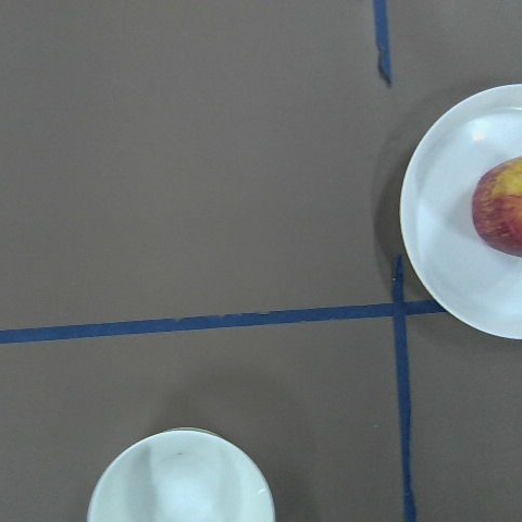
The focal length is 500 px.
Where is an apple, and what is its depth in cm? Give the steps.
Position in the image: (513, 203)
Opposite edges: (513, 159), (513, 255)
Apparent size = 255 - 159 = 96 px
Actual size ~ 6.3 cm
Depth = focal length * actual size / apparent size = 500 * 6.3 / 96 = 32.8 cm
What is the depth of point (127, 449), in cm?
34.4
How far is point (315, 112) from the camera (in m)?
0.374
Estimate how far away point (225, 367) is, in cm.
37.2
